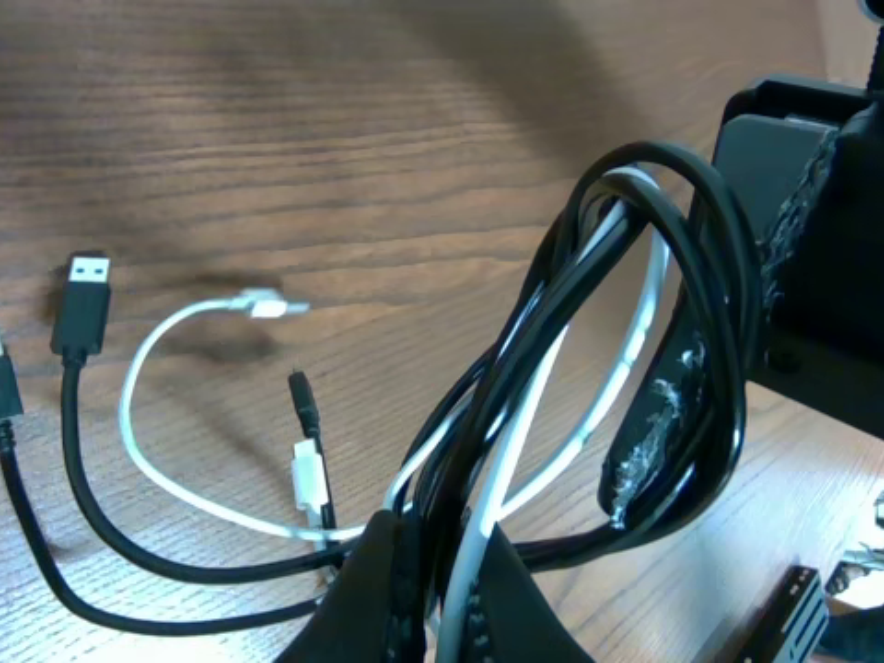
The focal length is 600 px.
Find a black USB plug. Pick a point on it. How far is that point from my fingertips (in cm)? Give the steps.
Where the fingertips would meet: pixel (429, 543), depth ≈ 9.5 cm
Black USB plug: pixel (76, 341), depth ≈ 21.6 cm
Forward = object depth - fingertip depth = 21.6 - 9.5 = 12.1 cm
Right of the fingertips ≈ -12.9 cm
Down from the fingertips ≈ -3.0 cm
Distance = √(forward² + right² + down²) = √(12.1² + (-12.9)² + (-3.0)²) = 17.9 cm
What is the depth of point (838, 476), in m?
0.709
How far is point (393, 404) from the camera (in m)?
0.308
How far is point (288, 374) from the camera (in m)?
0.272
